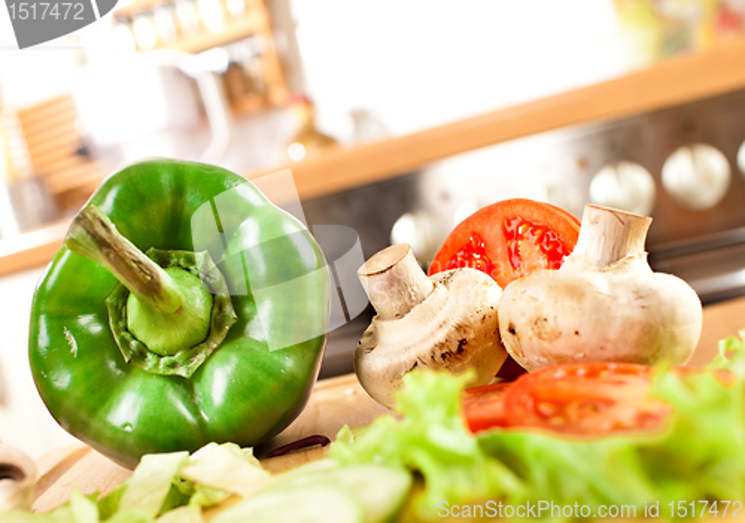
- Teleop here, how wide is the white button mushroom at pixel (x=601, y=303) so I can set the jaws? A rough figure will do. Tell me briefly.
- About 2 in across.
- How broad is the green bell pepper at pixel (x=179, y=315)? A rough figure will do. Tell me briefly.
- Close to 4 in.
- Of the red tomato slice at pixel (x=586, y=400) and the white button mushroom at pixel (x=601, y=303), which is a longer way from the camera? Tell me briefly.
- The white button mushroom is deeper.
